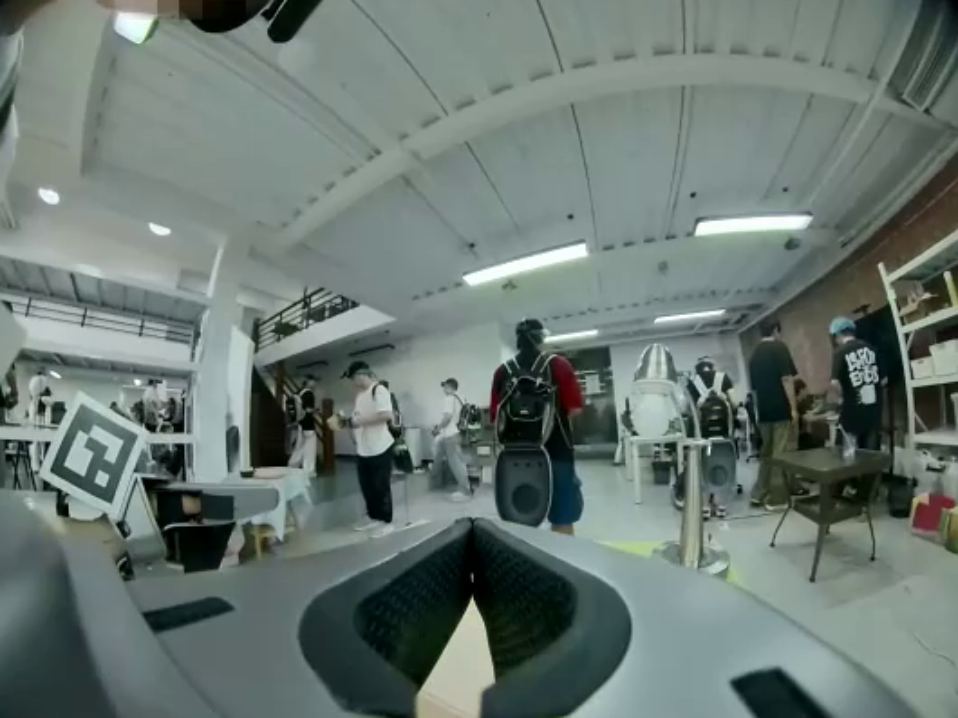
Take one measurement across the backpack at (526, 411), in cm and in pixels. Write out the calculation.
True span ~ 39.7 cm
Edges: (526, 371), (526, 444)
Span in pixels = 444 - 371 = 73 px
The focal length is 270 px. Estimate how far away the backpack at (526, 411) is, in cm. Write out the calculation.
Distance = focal length * true span / span in pixels = 270 * 39.7 / 73 = 146.8 cm
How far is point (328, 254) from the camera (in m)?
2.598
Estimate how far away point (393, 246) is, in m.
2.641
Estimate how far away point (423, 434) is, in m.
5.144
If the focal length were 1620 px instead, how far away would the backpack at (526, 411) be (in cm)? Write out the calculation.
Distance = focal length * true span / span in pixels = 1620 * 39.7 / 73 = 881.0 cm
